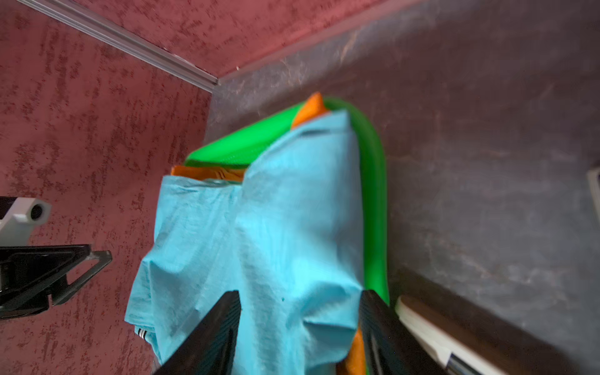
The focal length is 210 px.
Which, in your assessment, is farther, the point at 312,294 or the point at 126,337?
the point at 126,337

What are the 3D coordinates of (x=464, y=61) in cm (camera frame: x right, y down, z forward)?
(15.7, -10.8, 19.6)

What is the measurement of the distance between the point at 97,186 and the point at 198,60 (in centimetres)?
36.5

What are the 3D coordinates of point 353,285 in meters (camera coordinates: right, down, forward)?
(0.033, 0.054, 0.120)

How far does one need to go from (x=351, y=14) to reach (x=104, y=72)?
545mm

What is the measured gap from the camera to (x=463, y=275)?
17.5 centimetres

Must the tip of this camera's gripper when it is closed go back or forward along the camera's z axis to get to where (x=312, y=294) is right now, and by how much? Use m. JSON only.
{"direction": "forward", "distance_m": 0.036}

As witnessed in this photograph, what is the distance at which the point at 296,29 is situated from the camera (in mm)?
350

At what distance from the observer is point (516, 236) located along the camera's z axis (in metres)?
0.157

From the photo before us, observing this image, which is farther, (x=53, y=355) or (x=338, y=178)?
(x=53, y=355)

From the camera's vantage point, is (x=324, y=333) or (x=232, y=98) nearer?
(x=324, y=333)

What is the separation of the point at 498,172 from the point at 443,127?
2.22 inches

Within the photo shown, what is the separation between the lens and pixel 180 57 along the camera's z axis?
1.693ft

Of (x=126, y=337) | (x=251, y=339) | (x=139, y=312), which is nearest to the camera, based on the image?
(x=251, y=339)

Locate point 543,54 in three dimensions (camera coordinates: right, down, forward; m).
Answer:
(0.190, -0.093, 0.160)

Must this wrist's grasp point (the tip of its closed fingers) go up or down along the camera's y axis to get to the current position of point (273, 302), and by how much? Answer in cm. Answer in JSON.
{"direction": "down", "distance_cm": 3.0}

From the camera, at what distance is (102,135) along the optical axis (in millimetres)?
487

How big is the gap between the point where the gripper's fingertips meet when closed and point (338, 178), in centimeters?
7.0

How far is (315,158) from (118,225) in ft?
2.002

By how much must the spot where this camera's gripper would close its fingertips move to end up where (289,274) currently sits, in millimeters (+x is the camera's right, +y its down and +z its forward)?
(-5, 6, 48)

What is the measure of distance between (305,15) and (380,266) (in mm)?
344

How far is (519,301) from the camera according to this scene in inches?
5.96

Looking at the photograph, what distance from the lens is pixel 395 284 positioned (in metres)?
0.209

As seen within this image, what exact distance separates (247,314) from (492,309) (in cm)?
18.8

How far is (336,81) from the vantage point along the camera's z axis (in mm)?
299

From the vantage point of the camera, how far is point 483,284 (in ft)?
0.544

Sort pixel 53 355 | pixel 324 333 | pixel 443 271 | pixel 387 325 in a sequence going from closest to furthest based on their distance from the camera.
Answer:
pixel 387 325
pixel 324 333
pixel 443 271
pixel 53 355
